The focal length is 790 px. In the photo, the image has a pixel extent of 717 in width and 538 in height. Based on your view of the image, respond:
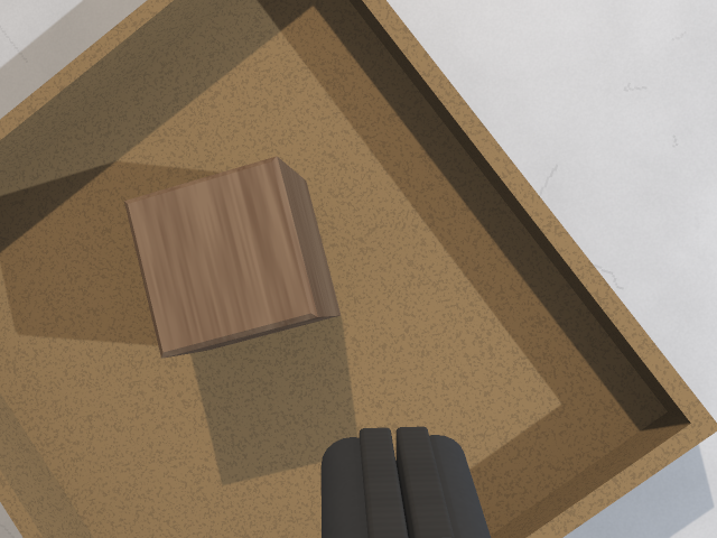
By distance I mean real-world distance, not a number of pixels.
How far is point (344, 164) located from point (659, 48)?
0.315 ft

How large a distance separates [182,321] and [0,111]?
0.367 feet

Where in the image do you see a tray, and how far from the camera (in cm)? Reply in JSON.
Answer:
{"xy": [259, 416], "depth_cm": 23.4}

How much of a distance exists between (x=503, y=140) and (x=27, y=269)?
15.2 cm

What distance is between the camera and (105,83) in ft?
0.772

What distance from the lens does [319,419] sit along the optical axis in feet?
0.761

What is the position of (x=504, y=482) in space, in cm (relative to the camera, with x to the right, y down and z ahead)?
(4.1, 6.0, 22.5)

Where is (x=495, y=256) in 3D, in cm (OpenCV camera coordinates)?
(3.9, -0.4, 22.8)

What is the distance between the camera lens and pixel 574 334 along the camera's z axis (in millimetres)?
224

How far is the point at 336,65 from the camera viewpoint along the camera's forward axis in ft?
0.775

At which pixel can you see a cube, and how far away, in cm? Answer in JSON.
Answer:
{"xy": [231, 258], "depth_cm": 19.5}

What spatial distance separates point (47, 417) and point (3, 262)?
51mm

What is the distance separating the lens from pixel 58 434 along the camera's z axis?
0.793 ft

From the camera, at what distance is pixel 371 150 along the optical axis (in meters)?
0.234

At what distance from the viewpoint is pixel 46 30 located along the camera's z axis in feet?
0.826

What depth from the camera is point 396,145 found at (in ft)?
0.764
